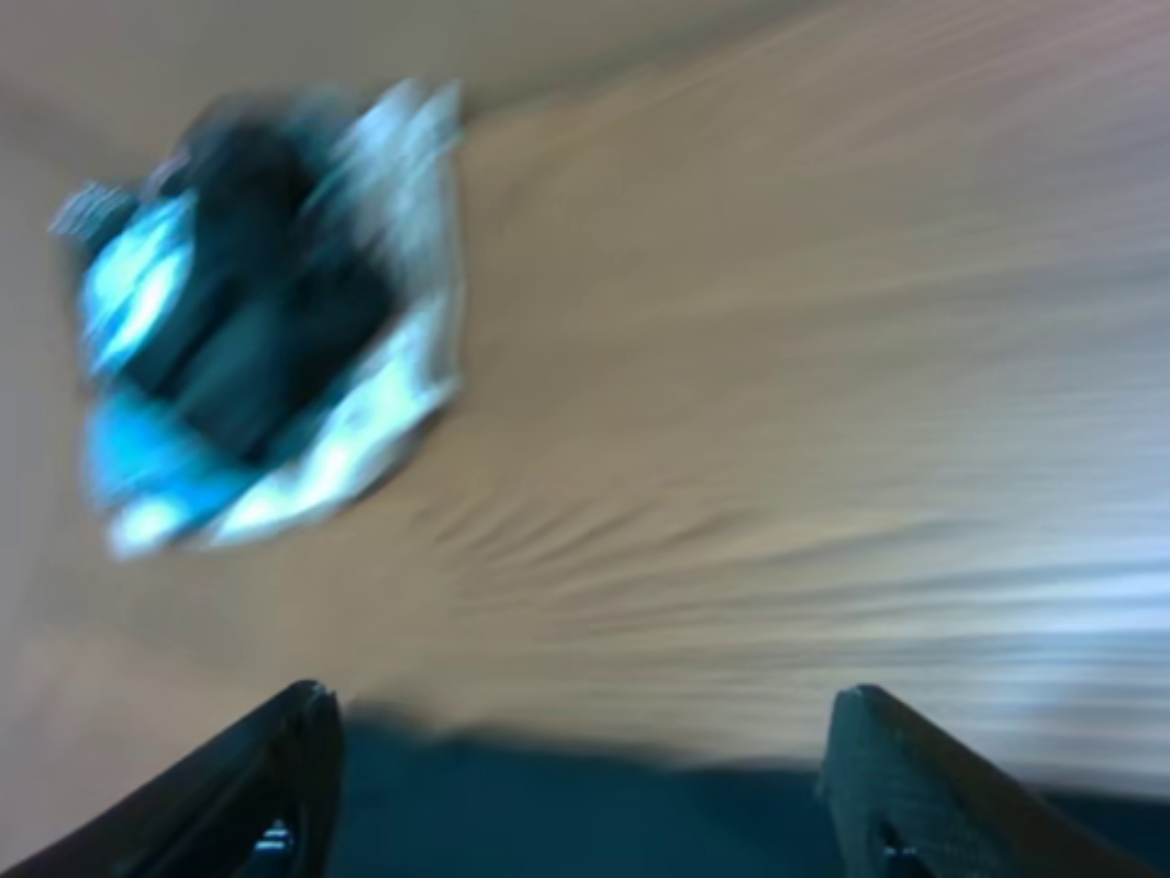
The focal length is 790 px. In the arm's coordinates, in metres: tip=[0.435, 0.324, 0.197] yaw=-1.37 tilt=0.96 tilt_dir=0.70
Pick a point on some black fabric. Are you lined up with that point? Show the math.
Black fabric: at (283, 308)
Where the gripper would land if lowered vertically: (946, 742)
Offset right in the image ≈ -0.264 m
Offset up in the image ≈ 0.202 m
Image right, in the arm's axes = (cos(yaw), sin(yaw)) = (cos(-1.37), sin(-1.37)) = (0.199, -0.980)
Image up, in the arm's axes = (-sin(yaw), cos(yaw)) = (0.980, 0.199)
Move = offset right · image right + offset up · image up = -0.264 · (0.199, -0.980) + 0.202 · (0.980, 0.199) = (0.145, 0.299) m
Goal = tip + move = (0.435, 0.324) + (0.145, 0.299) = (0.580, 0.623) m
Distance to move = √(0.145² + 0.299²) = 0.332 m
Lined up (within 0.02 m)? 0.332 ≥ 0.02, so no
